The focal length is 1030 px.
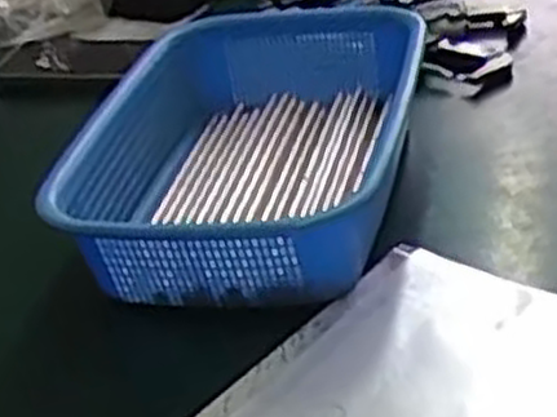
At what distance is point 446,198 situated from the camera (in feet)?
2.215

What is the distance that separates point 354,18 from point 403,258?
220 millimetres

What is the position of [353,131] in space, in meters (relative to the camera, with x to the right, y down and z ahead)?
(0.054, -0.056, 0.751)

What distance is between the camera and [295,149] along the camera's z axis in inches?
29.75

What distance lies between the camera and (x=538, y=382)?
1.664ft

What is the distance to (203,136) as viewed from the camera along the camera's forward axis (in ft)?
2.484

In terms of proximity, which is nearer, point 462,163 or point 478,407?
point 478,407

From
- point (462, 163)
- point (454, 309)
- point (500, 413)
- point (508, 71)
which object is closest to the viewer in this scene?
point (500, 413)

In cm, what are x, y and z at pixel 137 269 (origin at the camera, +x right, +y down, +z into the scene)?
(-8.0, 3.5, 59.1)

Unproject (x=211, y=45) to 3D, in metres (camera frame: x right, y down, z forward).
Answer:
(-0.049, -0.118, 0.762)

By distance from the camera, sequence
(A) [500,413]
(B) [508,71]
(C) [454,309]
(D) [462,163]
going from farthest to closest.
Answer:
(B) [508,71]
(D) [462,163]
(C) [454,309]
(A) [500,413]

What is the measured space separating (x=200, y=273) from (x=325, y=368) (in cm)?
9.3

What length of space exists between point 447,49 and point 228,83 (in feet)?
0.599

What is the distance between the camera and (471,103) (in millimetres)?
773

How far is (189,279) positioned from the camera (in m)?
0.589

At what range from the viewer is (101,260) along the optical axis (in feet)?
1.955

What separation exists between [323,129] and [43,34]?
36.1cm

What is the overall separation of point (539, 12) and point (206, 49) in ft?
0.971

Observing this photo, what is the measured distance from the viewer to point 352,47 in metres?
0.756

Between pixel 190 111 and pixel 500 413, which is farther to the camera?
pixel 190 111

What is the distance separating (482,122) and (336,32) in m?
0.125

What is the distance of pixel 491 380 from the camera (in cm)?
51.3
